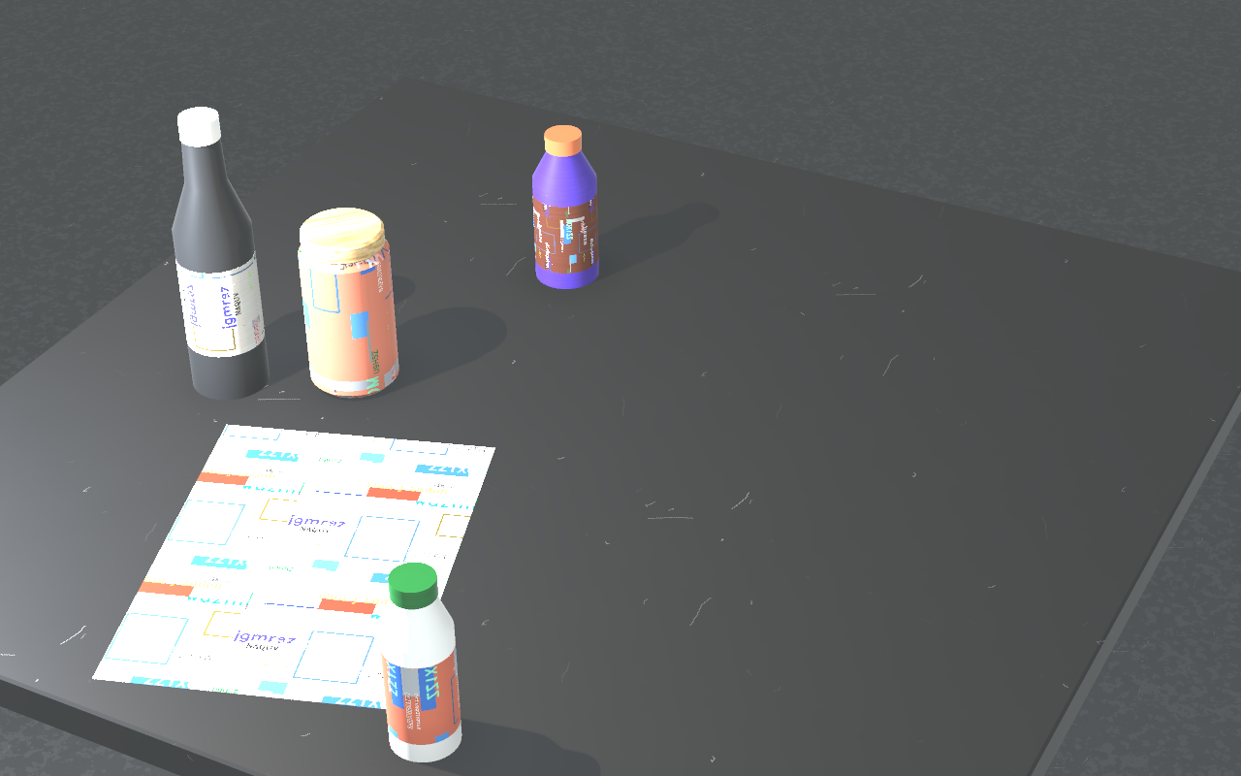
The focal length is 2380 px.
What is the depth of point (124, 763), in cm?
261.6
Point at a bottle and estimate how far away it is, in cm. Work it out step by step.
Location: (420, 667)
Opposite edges: (382, 665), (456, 659)
Apparent size = sqrt((456 - 382)**2 + (665 - 659)**2) = 74 px
Physical size ~ 4.5 cm
Distance = focal length * physical size / apparent size = 2380 * 4.5 / 74 = 144.7 cm
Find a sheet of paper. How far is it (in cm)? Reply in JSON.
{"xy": [294, 564], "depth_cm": 167.8}
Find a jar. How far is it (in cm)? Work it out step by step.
Location: (348, 303)
Opposite edges: (340, 209), (355, 397)
Apparent size = sqrt((355 - 340)**2 + (397 - 209)**2) = 189 px
Physical size ~ 14.6 cm
Distance = focal length * physical size / apparent size = 2380 * 14.6 / 189 = 183.9 cm
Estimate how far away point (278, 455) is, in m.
1.787
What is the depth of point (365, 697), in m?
1.560
